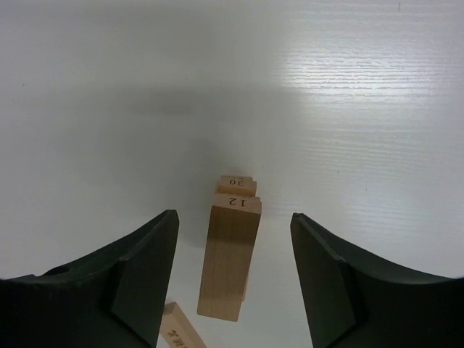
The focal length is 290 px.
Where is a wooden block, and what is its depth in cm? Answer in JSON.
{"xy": [235, 214], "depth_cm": 14.6}
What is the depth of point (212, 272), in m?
0.160
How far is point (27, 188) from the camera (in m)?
0.247
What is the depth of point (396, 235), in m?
0.234
